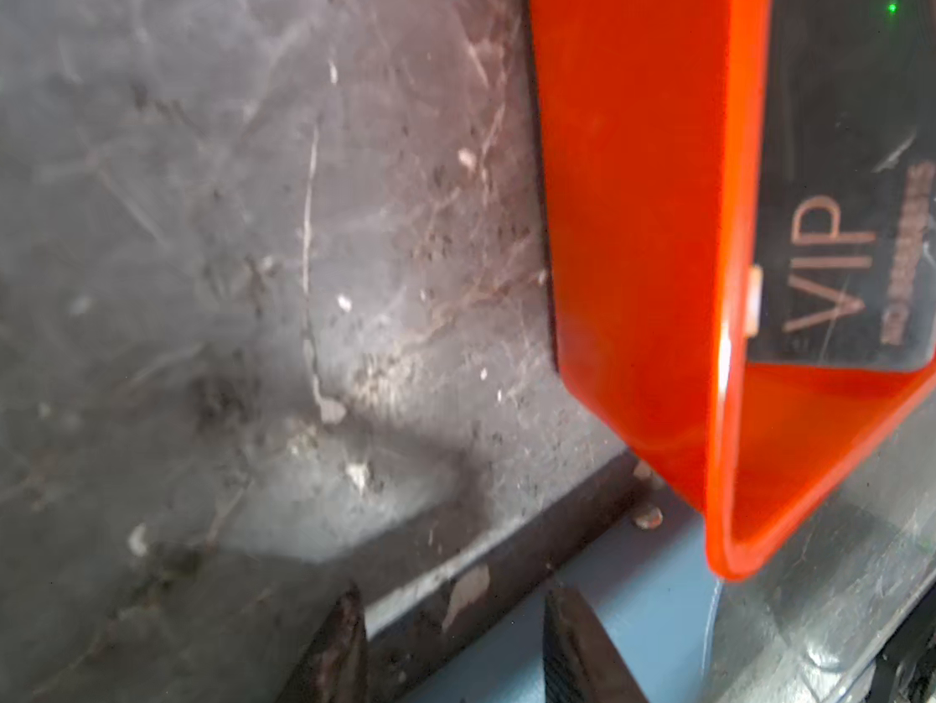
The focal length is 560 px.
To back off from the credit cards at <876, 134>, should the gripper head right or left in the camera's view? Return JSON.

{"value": "left"}

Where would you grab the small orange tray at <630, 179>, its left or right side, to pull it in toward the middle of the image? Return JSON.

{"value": "left"}

